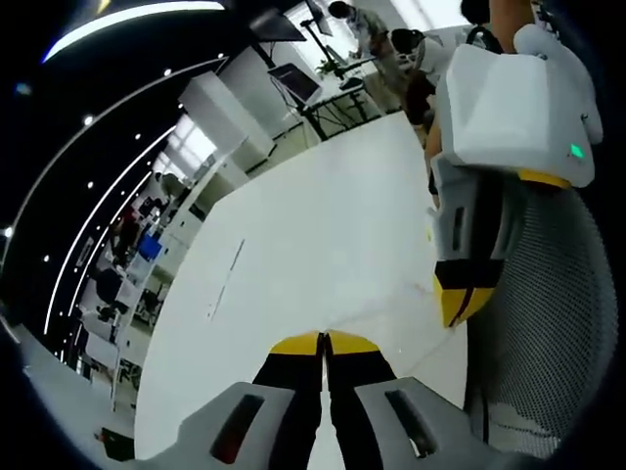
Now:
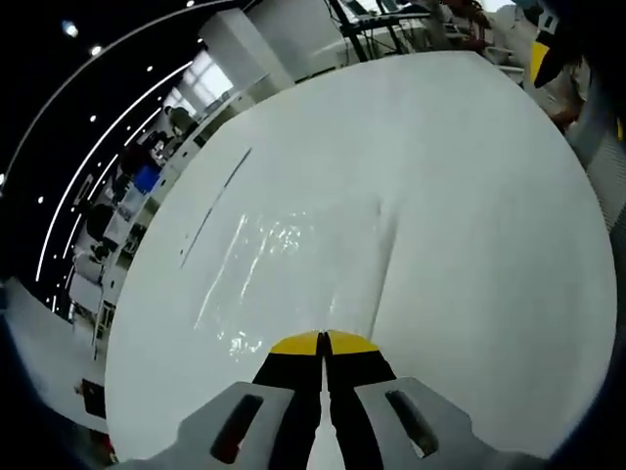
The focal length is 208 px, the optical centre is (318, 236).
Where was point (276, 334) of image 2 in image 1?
[269, 347]
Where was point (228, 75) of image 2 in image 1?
[211, 139]
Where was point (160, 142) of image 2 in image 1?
[156, 208]
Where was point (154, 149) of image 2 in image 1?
[150, 215]
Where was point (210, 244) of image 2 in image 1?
[229, 308]
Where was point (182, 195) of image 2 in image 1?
[195, 270]
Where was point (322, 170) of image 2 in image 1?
[285, 262]
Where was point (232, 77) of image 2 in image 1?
[215, 141]
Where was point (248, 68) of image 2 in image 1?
[229, 131]
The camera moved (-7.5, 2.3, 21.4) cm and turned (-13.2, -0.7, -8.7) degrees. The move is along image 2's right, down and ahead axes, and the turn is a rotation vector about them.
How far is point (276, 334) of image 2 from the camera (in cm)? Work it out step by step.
Same point in image 1: (269, 347)
Lens distortion: too large to triangulate
Depth ≈ 16.3 cm
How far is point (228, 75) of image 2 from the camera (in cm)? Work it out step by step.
Same point in image 1: (211, 139)
Lens distortion: too large to triangulate
Depth ≈ 324.5 cm
